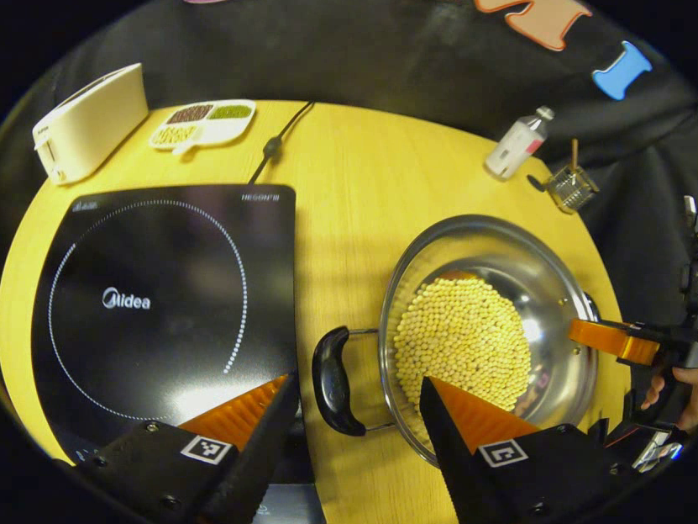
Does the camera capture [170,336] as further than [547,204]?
No

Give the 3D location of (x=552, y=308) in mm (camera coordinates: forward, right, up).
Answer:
(240, 234, -59)

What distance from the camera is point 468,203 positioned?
0.352 metres

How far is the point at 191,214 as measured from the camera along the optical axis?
195 millimetres

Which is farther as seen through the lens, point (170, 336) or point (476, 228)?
point (476, 228)

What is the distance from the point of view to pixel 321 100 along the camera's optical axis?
1.333 feet

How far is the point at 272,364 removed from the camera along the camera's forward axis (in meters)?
0.155

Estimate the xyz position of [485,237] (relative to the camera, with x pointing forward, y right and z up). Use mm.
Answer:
(235, 132, 28)

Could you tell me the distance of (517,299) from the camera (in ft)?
0.851

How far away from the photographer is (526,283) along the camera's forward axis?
10.03 inches

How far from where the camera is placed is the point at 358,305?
0.240 metres

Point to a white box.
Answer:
(87, 121)

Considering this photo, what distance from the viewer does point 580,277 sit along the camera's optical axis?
0.345 meters

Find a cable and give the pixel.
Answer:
(274,145)

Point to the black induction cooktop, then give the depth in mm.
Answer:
[160, 301], 155 mm

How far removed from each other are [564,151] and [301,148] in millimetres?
655

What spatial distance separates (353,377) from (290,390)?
0.092 meters

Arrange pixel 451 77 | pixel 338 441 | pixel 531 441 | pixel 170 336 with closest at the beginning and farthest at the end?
pixel 531 441
pixel 170 336
pixel 338 441
pixel 451 77

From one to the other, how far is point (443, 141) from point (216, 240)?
0.435 metres

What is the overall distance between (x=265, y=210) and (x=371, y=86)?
36.3 centimetres

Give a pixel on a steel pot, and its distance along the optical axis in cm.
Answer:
[549, 297], 24.3 cm
